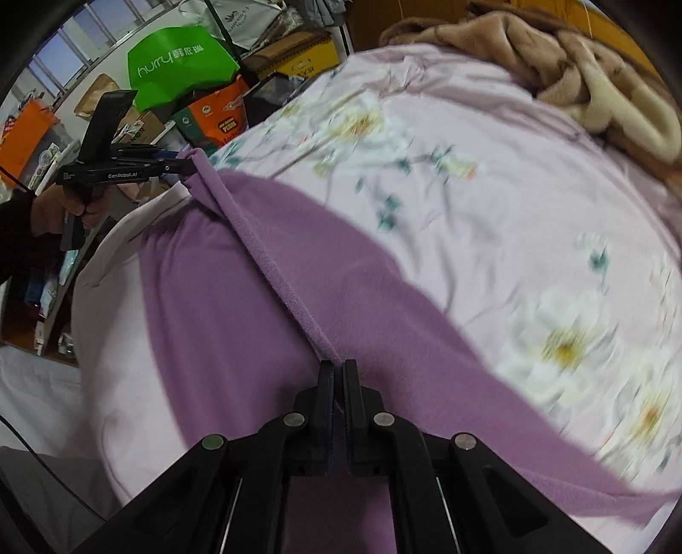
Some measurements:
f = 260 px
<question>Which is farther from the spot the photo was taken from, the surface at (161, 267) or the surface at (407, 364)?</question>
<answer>The surface at (161, 267).</answer>
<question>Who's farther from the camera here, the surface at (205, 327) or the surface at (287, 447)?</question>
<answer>The surface at (205, 327).</answer>
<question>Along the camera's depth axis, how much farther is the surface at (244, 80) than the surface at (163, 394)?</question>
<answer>Roughly 44.6 cm.</answer>
